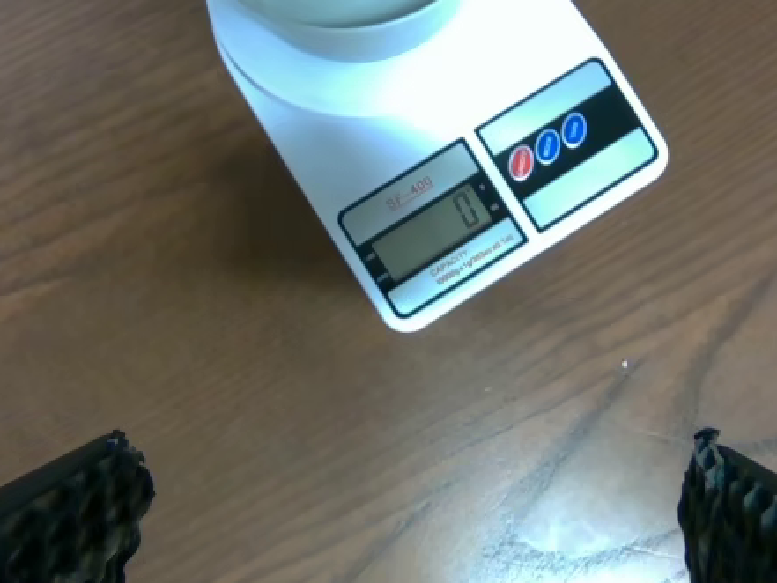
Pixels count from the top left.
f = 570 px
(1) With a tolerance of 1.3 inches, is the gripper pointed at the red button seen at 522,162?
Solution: no
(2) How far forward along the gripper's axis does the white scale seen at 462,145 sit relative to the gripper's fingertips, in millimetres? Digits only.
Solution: 185
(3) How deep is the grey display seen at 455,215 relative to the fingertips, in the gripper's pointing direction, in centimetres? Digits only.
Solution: 17.0
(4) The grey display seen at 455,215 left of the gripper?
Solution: no
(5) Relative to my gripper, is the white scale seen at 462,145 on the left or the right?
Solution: right
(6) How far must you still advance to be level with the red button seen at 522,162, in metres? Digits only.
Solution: 0.183
